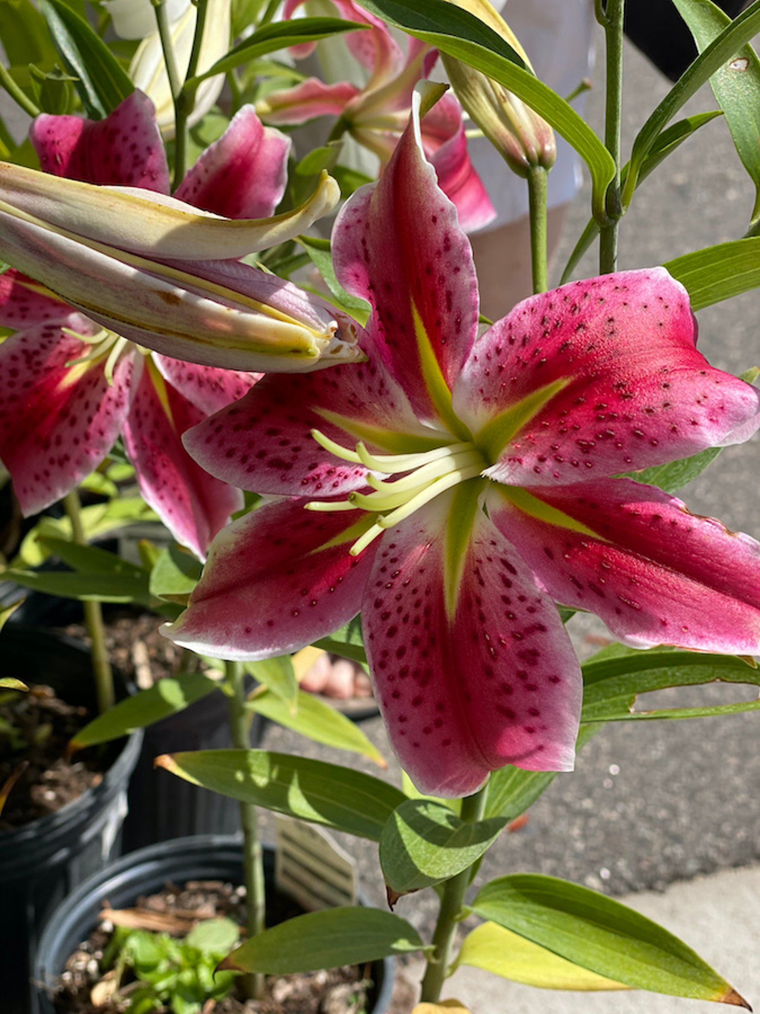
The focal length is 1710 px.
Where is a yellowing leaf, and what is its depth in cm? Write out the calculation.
Location: (525, 961)
Endpoints: (462, 943), (626, 988)
Size in the image = sqrt((626 - 462)^2 + (988 - 943)^2) = 170 px
Actual size ≈ 7.6 cm
Distance from the camera = focal length * actual size / size in the image = 1710 * 7.6 / 170 = 76.4 cm
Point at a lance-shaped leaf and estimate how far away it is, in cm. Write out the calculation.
Location: (601, 936)
Endpoints: (483, 887), (749, 1007)
Size in the image = sqrt((749 - 483)^2 + (1007 - 887)^2) = 292 px
Actual size ≈ 11.2 cm
Distance from the camera = focal length * actual size / size in the image = 1710 * 11.2 / 292 = 65.6 cm
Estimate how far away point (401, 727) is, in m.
0.52
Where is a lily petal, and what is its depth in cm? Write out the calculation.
Location: (411, 276)
Endpoints: (415, 96), (439, 419)
Size in the image = sqrt((439 - 415)^2 + (419 - 96)^2) = 324 px
Actual size ≈ 9.9 cm
Distance from the camera = focal length * actual size / size in the image = 1710 * 9.9 / 324 = 52.2 cm
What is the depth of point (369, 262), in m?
0.52
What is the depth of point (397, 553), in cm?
54.0
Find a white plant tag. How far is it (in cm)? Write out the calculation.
Location: (312, 866)
Endpoints: (275, 818), (344, 904)
Size in the image = sqrt((344 - 275)^2 + (904 - 818)^2) = 110 px
Actual size ≈ 5.6 cm
Distance from the camera = focal length * actual size / size in the image = 1710 * 5.6 / 110 = 87.1 cm
